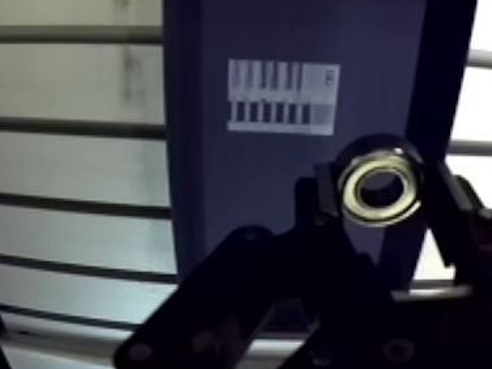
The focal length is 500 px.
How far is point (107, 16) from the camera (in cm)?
21.6
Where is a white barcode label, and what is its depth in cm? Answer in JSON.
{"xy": [281, 96], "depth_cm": 23.2}
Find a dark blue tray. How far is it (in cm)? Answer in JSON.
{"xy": [263, 25], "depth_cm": 21.6}
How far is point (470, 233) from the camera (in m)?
0.129
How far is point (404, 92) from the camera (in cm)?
23.4
